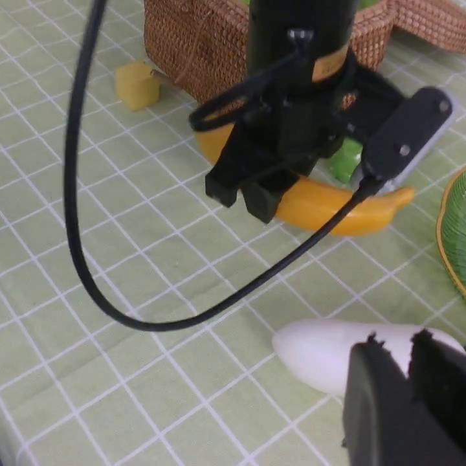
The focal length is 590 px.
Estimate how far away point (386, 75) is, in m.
0.683
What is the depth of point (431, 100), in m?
0.340
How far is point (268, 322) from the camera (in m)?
0.468
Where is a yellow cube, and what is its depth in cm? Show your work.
Position in the image: (136, 88)
Edge pixels: (127, 64), (145, 107)
Apparent size = √((145 - 127)² + (107 - 64)²) = 47 px
Real size ≈ 4.9 cm
Depth = focal length · real size / apparent size = 590 · 4.9 / 47 = 61.5 cm
